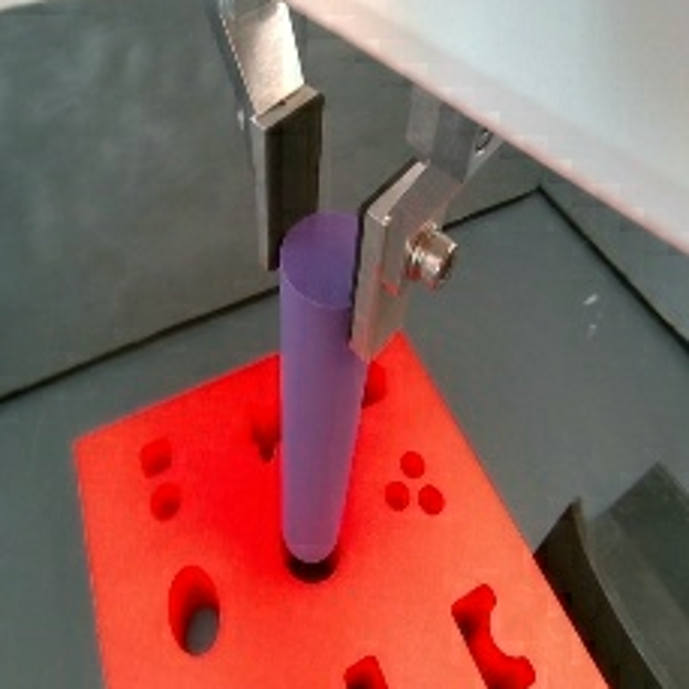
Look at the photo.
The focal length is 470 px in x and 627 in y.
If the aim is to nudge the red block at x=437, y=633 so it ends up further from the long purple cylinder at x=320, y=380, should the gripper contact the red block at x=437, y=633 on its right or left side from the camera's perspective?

left

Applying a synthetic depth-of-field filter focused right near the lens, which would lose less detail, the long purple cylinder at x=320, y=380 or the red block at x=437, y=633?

the long purple cylinder

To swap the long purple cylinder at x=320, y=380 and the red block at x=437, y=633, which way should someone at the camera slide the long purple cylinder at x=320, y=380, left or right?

right

